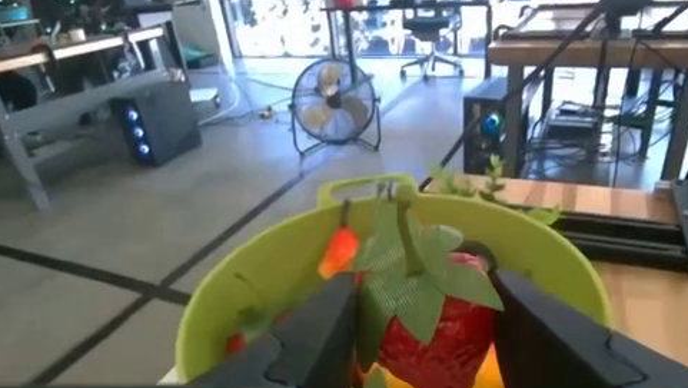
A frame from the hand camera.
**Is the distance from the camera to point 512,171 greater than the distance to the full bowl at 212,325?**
yes

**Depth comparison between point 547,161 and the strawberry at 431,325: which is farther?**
It's point 547,161.

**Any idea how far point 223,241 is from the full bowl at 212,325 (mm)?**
Roughly 2204 mm in a straight line.

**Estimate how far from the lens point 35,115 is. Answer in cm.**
282.1 cm from the camera.

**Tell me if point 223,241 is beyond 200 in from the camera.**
no

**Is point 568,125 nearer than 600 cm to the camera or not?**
yes

